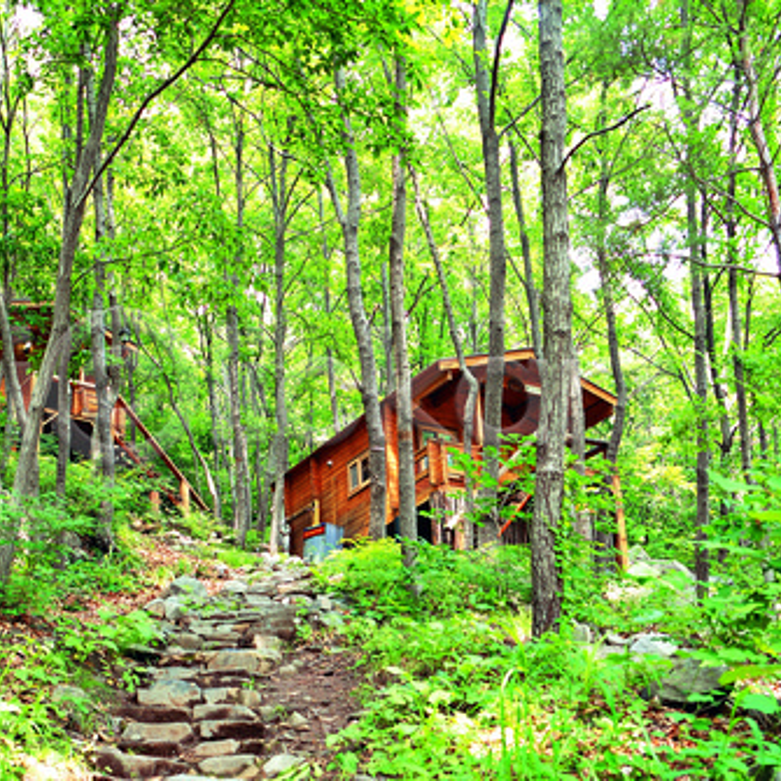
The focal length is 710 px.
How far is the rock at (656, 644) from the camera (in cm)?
562.9
